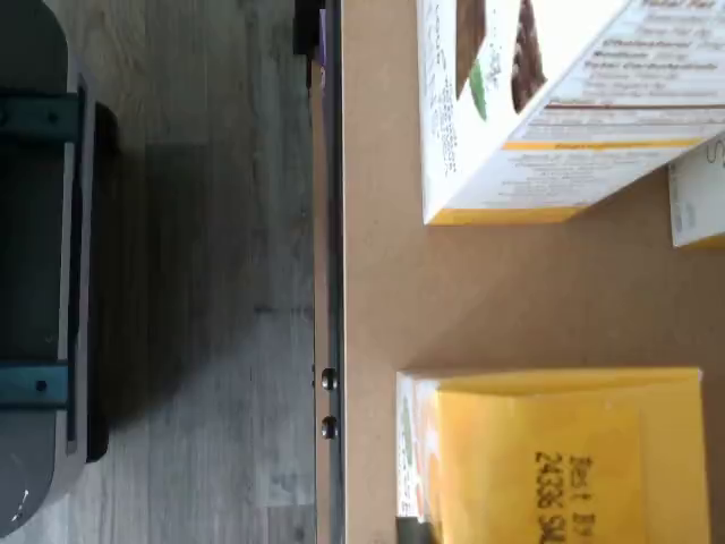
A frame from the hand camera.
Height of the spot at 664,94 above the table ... 124 millimetres
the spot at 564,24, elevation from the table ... 140 millimetres
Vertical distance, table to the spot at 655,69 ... 136 millimetres
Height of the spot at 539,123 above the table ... 109 millimetres
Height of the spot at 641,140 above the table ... 97 millimetres
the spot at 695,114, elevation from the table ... 114 millimetres
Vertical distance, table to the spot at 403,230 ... 0 millimetres
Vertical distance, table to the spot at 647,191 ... 0 millimetres
